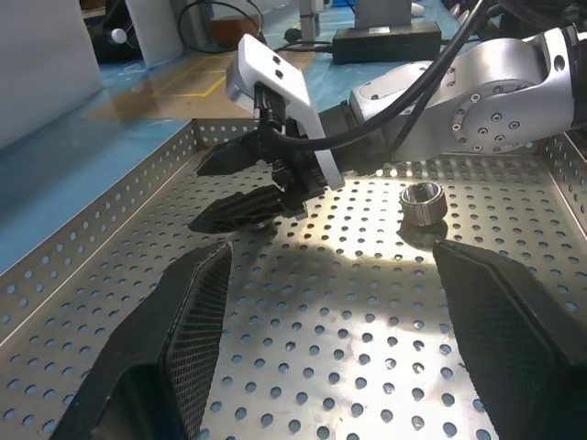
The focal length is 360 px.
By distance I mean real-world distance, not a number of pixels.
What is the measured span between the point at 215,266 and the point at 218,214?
0.201 m

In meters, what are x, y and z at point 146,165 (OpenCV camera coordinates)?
(-0.158, -0.063, 0.378)

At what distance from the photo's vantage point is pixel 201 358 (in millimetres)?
75

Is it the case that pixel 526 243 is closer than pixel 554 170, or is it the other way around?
pixel 526 243

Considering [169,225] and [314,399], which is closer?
[314,399]

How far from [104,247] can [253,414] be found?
217mm

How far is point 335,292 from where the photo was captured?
245 millimetres

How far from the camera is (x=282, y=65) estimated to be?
231 mm

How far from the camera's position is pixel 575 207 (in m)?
0.280

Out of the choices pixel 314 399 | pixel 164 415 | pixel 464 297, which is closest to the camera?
pixel 164 415

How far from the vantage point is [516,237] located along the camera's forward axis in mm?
265

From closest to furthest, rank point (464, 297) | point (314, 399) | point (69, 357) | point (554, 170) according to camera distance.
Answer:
1. point (464, 297)
2. point (314, 399)
3. point (69, 357)
4. point (554, 170)

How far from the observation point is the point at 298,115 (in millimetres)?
224

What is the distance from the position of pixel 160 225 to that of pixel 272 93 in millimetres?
186

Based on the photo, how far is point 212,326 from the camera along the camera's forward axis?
84 mm

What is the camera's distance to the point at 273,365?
20.7cm

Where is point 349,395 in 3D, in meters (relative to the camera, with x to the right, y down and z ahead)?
(0.029, 0.090, 0.187)

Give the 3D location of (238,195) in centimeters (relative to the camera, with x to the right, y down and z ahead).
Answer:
(-4.5, -2.3, 28.5)

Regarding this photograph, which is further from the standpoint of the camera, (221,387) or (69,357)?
(69,357)

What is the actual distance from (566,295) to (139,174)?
37.3cm

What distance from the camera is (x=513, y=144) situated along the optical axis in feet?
0.751

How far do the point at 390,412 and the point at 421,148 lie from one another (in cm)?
16.4
